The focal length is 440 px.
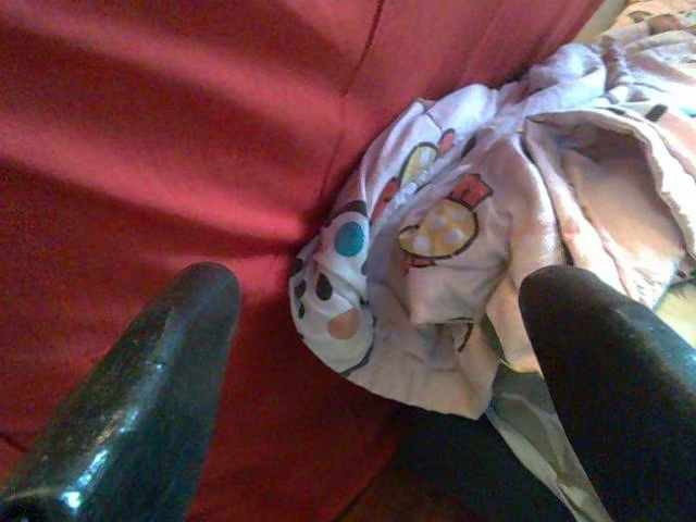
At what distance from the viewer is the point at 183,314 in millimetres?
75

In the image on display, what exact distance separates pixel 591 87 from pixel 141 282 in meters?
0.48

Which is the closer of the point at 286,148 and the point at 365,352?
the point at 286,148

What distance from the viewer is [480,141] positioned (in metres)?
0.42

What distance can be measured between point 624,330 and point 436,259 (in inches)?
10.36

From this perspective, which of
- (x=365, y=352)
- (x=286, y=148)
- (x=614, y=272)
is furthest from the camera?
(x=365, y=352)

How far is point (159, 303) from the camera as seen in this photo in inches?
3.03

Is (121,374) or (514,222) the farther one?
(514,222)

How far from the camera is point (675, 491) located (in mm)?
60

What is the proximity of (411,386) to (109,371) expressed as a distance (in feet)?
1.15

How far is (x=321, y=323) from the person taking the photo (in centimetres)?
34.5

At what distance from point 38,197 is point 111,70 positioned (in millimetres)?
52

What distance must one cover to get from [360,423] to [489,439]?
0.15m

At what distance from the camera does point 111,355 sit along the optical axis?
66mm

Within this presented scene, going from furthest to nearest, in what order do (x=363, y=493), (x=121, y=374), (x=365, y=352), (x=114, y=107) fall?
(x=363, y=493) > (x=365, y=352) > (x=114, y=107) > (x=121, y=374)

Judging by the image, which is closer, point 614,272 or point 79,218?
point 79,218

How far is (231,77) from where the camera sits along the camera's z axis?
18.7 cm

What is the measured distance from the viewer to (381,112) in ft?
1.21

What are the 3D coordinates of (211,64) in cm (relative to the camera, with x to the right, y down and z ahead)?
(-5.5, -7.8, 17.4)

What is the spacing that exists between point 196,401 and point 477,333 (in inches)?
11.60

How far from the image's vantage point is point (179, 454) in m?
0.07

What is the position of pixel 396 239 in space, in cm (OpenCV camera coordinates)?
(3.7, -1.7, 36.4)

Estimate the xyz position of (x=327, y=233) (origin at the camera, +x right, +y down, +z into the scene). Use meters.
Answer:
(-0.018, -0.021, 0.353)
